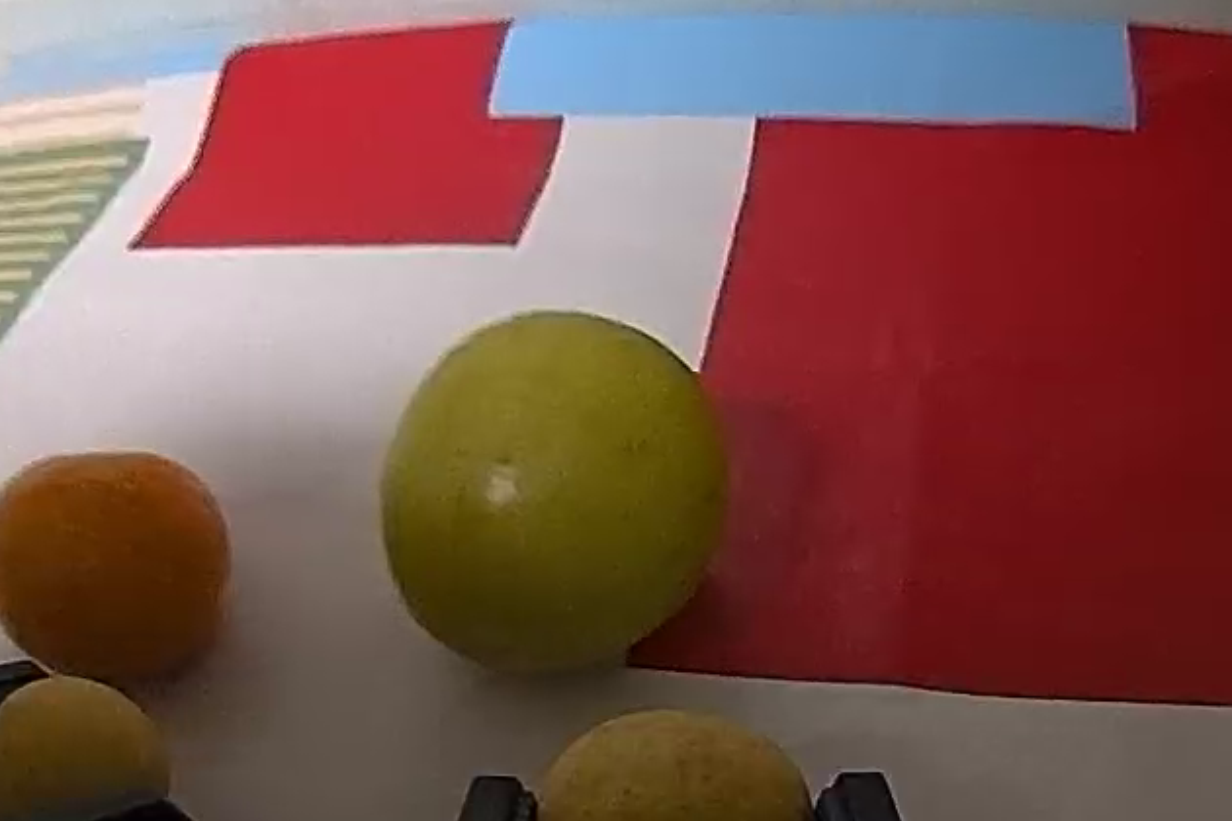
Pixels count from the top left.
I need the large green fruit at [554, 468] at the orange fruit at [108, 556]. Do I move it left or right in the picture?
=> Left.
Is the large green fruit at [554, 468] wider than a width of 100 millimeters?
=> No.
